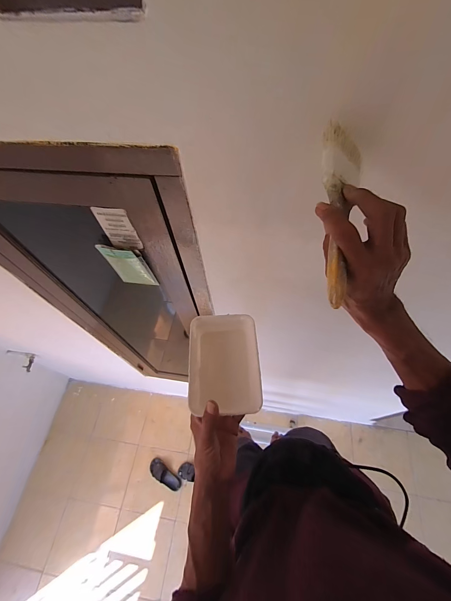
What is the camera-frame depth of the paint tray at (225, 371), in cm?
46.1
